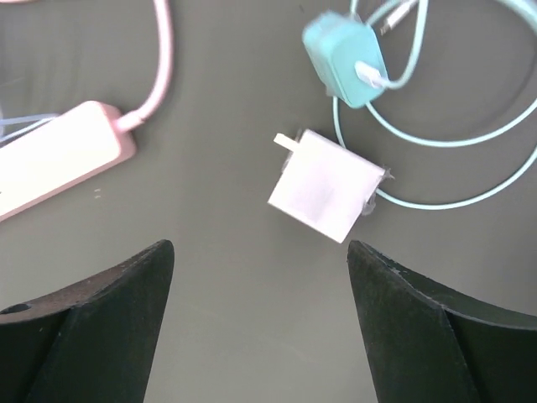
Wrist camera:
Q1. How distant is the teal charger at (338,42) from the gripper fingertips?
A1. roughly 11.3 cm

